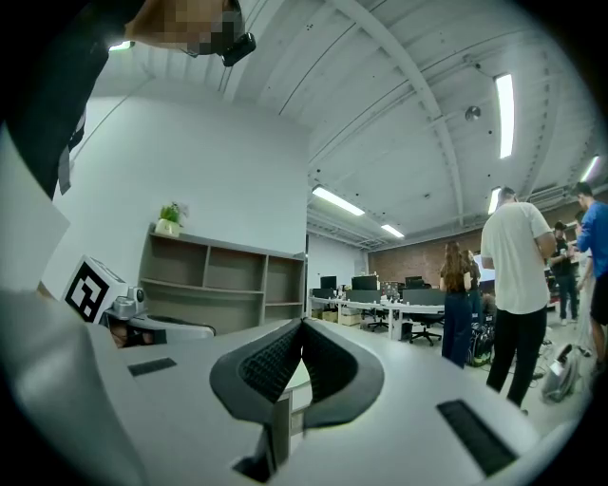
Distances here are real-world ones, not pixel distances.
point column 344, row 147 to point column 346, row 255 dist	4.0 metres
point column 282, row 230 camera range	1.0 metres
range to point column 399, row 196	2.6 metres
estimated 3D distance, point column 282, row 230 to point column 244, row 282	0.4 metres
